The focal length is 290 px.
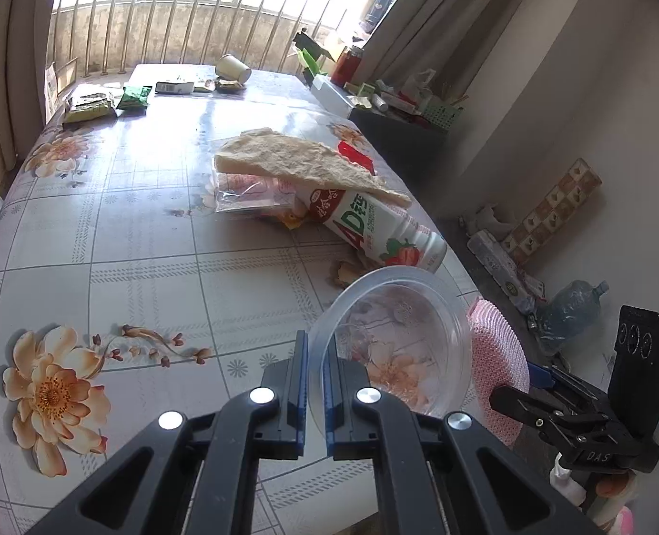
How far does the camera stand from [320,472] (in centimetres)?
17.0

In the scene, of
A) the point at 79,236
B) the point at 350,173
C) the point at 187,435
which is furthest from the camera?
the point at 350,173

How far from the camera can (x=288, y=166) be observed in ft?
0.89

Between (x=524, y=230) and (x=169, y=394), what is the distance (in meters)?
1.67

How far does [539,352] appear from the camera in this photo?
1178mm

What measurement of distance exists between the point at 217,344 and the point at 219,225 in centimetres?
12.3

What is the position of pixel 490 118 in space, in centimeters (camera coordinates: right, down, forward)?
(74.5, -68.0, 107.5)

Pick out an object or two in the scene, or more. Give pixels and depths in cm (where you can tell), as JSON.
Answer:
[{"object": "clear plastic bowl", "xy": [403, 341]}, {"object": "floral worktop", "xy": [148, 251], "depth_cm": 22.1}]

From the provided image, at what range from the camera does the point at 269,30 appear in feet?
5.00

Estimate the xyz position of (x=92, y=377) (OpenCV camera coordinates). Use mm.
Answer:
(-161, 75, 141)

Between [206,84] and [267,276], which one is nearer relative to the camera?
[267,276]

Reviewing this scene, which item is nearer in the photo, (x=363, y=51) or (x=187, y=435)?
(x=187, y=435)

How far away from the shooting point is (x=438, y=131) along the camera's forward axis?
45.45 inches

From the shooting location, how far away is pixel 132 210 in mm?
238

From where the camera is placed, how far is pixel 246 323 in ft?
0.73

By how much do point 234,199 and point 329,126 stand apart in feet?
1.15

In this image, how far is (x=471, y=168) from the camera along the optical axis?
1251mm

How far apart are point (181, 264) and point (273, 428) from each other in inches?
7.91
